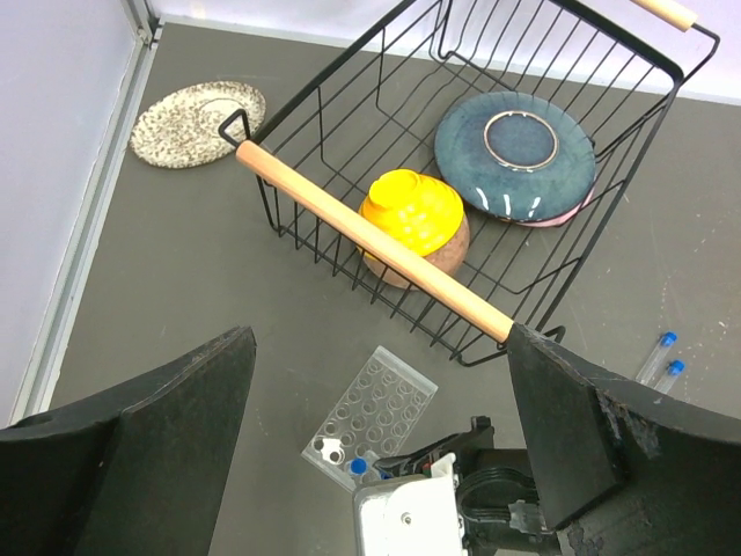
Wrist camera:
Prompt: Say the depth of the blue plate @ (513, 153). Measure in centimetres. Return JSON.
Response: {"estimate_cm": 55.7}

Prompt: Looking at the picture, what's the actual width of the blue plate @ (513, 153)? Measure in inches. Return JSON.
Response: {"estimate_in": 8.2}

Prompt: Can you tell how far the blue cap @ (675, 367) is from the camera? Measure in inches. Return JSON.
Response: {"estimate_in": 21.1}

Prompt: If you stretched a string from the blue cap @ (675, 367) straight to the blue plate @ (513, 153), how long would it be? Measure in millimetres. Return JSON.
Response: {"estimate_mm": 323}

